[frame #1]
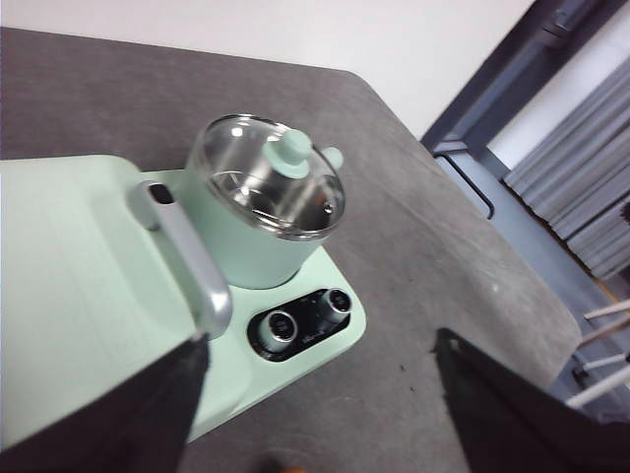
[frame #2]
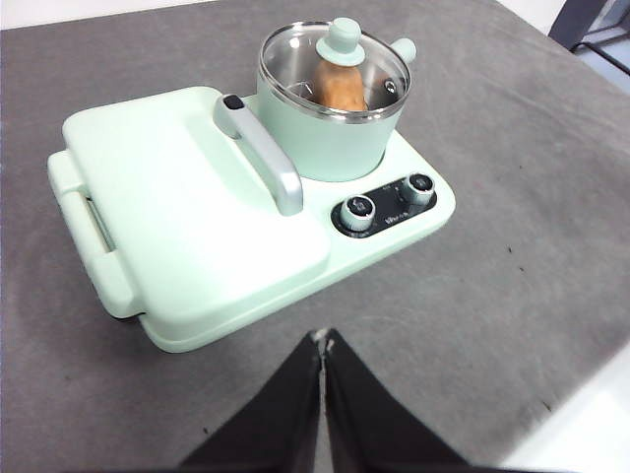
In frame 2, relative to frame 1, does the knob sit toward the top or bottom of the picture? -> top
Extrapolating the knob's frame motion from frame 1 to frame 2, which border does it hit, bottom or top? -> top
